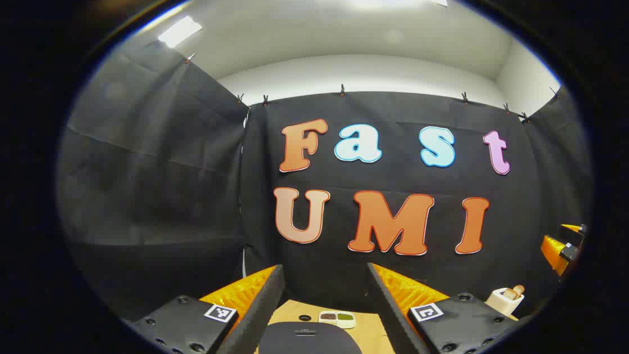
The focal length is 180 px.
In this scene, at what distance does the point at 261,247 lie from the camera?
3.476ft

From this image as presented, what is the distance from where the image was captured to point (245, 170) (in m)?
1.190

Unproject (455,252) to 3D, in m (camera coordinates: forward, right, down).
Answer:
(0.579, 0.665, 0.393)

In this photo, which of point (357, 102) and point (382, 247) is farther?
point (357, 102)

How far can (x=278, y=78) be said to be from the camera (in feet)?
5.926

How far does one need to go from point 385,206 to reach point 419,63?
191.2cm

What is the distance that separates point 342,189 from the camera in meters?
0.899

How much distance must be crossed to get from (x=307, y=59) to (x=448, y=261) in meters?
2.573

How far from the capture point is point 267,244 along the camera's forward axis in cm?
104.7

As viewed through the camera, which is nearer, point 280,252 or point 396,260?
point 396,260

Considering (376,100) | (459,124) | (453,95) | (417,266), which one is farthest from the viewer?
(453,95)

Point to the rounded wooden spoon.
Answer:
(514, 292)

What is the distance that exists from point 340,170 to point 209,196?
744 millimetres

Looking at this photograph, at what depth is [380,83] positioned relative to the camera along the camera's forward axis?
140.0cm

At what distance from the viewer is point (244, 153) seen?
122.6cm

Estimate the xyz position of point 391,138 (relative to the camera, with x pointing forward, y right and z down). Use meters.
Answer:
(0.884, 0.413, -0.238)

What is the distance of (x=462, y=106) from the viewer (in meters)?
0.774

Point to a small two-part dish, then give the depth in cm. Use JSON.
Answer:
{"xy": [336, 317], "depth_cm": 55.5}

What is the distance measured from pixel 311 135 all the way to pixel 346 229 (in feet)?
2.163
